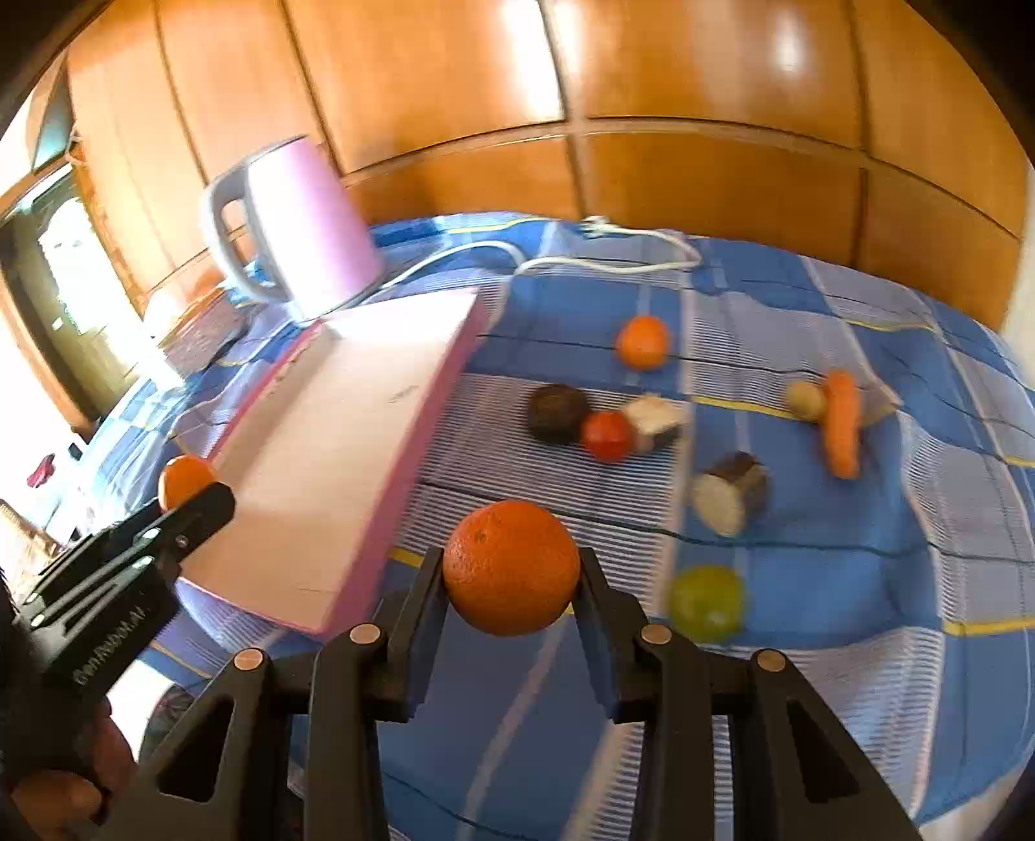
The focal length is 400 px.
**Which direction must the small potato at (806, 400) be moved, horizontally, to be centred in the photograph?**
left

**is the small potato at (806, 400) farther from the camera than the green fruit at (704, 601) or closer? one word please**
farther

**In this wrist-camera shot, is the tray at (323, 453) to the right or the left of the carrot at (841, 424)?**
left

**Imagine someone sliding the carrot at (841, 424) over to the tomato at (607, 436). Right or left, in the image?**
left

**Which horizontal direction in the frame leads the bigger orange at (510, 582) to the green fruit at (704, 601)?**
right

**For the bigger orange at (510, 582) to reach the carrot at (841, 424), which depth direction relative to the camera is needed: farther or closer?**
farther

